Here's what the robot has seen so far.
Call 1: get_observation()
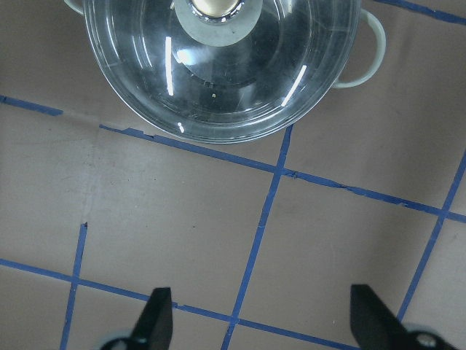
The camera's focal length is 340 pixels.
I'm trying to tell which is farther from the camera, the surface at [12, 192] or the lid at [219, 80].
the surface at [12, 192]

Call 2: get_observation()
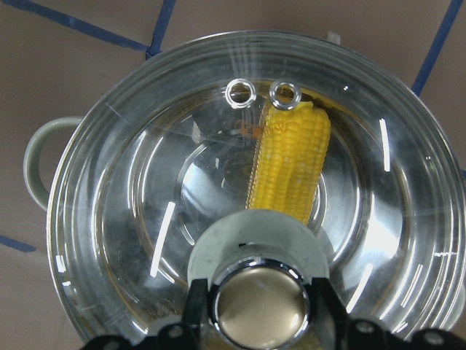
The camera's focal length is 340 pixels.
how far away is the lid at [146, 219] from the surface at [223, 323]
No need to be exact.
about 14 cm

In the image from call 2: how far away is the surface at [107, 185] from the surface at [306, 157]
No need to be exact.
about 13 cm

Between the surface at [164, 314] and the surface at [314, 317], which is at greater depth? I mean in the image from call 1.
the surface at [314, 317]

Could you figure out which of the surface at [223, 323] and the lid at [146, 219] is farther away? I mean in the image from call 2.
the lid at [146, 219]

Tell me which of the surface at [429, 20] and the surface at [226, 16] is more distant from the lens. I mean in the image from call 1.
the surface at [429, 20]

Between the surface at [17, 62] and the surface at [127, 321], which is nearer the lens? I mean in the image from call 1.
the surface at [17, 62]

